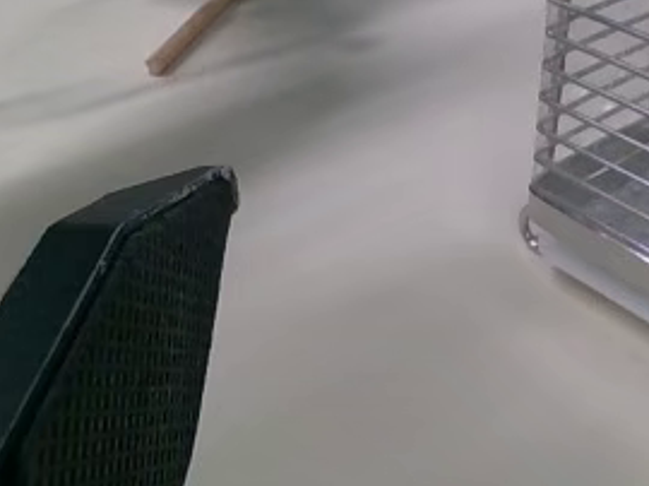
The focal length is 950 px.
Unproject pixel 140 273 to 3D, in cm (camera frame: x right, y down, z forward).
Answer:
(-1.4, 0.2, 7.8)

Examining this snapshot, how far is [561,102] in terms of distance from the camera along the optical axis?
0.884 ft

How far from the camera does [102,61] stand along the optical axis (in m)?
0.422

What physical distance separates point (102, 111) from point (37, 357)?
1.089 feet

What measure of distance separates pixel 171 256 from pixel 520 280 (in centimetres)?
21.9

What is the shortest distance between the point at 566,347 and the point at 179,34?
0.244 metres

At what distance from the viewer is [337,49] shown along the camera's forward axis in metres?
0.429

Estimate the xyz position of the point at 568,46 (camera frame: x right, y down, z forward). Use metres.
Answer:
(0.067, -0.054, 0.252)

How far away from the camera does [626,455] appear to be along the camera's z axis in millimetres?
235

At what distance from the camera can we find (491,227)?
1.034ft

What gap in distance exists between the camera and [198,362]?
92mm

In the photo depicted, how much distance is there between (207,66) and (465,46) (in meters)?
0.117

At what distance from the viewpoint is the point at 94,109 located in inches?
15.23

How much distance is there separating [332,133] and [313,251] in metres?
0.075

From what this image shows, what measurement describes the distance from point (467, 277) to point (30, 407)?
240 millimetres

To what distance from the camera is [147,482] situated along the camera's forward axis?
80 millimetres

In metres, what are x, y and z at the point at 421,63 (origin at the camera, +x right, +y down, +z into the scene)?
(0.044, -0.080, 0.416)

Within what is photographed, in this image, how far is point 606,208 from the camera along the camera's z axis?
0.872ft
